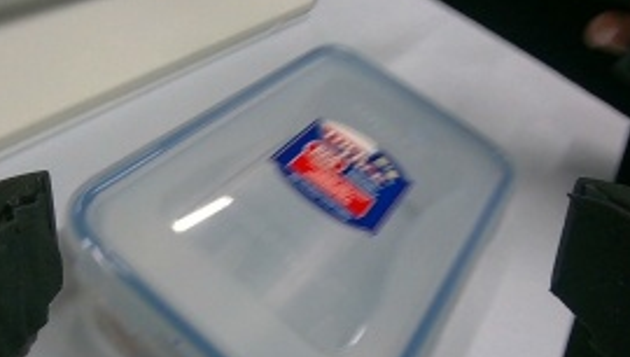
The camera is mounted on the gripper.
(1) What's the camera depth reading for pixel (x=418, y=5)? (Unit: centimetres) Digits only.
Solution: 53.6
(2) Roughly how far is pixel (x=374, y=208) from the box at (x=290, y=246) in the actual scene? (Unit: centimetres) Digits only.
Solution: 4.4
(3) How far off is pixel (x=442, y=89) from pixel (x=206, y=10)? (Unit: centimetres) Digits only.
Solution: 20.3
